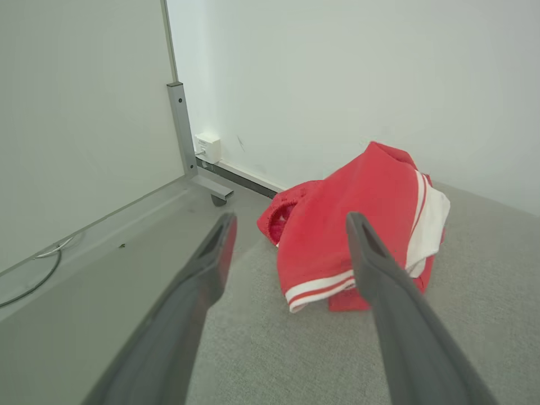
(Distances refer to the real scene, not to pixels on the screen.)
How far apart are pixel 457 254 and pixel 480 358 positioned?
13.9 centimetres

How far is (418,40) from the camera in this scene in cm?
53.6

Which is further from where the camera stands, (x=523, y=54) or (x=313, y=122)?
(x=313, y=122)

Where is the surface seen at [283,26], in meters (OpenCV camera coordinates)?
(0.033, -0.433, 0.682)

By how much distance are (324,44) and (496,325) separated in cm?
64.1

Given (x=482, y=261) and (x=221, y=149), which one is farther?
(x=221, y=149)

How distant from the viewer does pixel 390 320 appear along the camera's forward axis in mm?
68

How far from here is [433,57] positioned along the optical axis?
0.533 m

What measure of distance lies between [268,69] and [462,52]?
1.504 ft

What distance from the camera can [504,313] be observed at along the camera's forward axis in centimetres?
26.5

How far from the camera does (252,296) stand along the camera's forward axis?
11.96 inches

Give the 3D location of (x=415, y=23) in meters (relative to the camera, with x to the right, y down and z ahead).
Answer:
(0.289, -0.356, 0.526)

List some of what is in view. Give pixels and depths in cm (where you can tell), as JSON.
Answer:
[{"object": "pale panel", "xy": [40, 140]}, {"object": "garment", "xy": [388, 199], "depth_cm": 26.7}, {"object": "cable", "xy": [20, 296]}]

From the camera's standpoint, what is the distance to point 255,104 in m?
0.832

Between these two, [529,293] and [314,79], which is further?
[314,79]

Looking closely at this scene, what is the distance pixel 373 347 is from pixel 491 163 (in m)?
0.526

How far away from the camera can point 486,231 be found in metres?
0.377

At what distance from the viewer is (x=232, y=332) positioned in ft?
0.904
